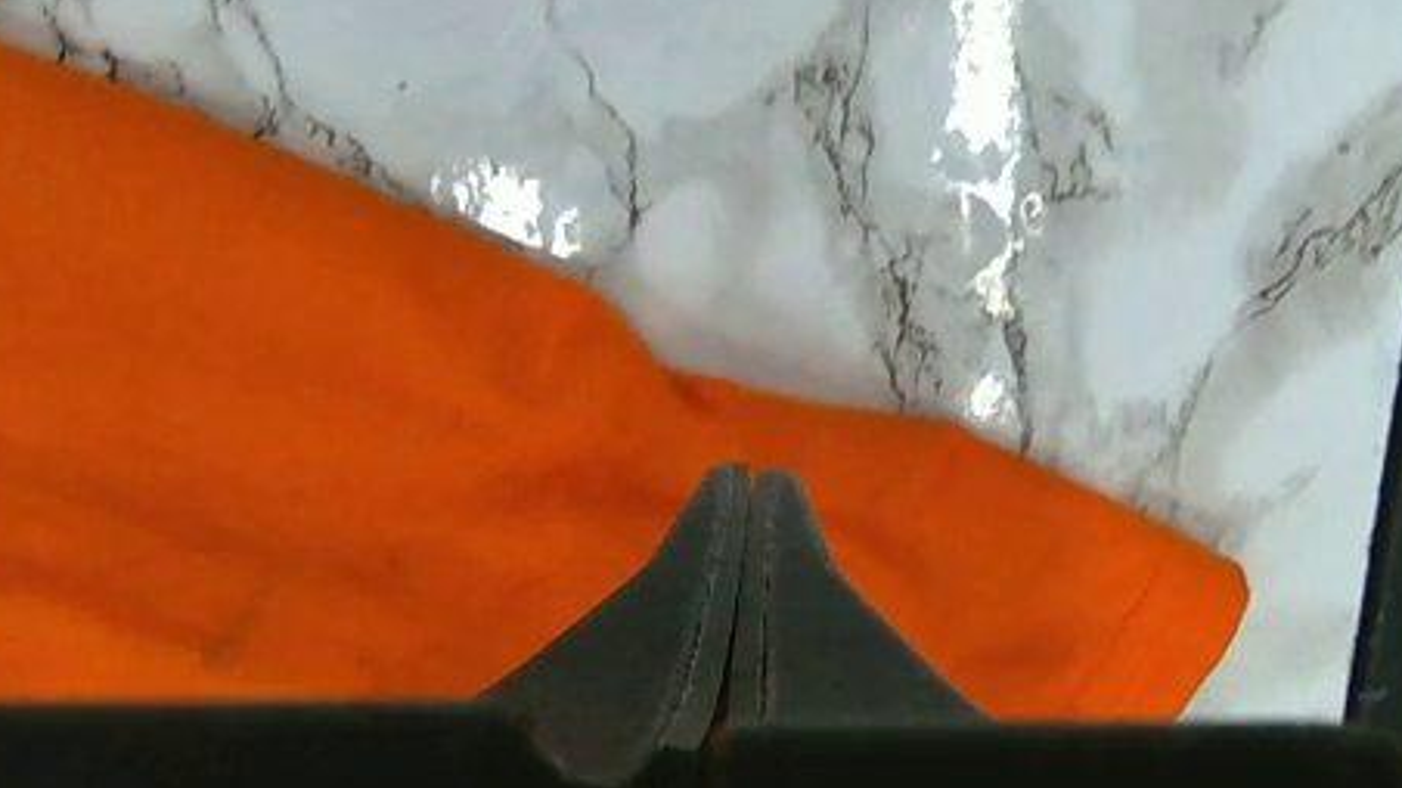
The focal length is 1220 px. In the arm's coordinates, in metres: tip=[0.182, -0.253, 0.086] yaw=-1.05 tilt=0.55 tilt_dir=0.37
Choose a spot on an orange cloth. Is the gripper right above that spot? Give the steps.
Orange cloth: at (184, 414)
Going straight down, the gripper lands at: (734, 313)
Offset right in the image ~ -0.095 m
Offset up in the image ~ -0.012 m
Image right, in the arm's axes = (cos(yaw), sin(yaw)) = (cos(-1.05), sin(-1.05)) = (0.498, -0.867)
Image up, in the arm's axes = (-sin(yaw), cos(yaw)) = (0.867, 0.498)
Move = offset right * image right + offset up * image up = -0.095 * (0.498, -0.867) + (-0.012) * (0.867, 0.498) = (-0.058, 0.076) m
Goal = tip + move = (0.182, -0.253) + (-0.058, 0.076) = (0.124, -0.177) m
Distance to move = sqrt((-0.058)**2 + 0.076**2) = 0.096 m
Lined up (within 0.02 m)? 0.096 >= 0.02, so no
